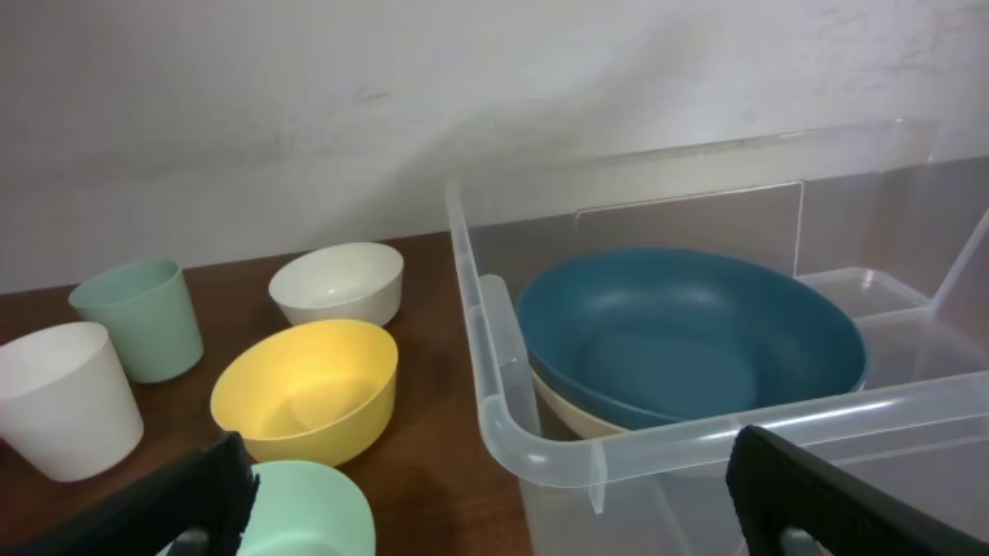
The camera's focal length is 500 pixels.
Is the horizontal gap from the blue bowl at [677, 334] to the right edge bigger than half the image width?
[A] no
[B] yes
[A] no

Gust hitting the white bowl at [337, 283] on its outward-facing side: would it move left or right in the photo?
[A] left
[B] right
[B] right

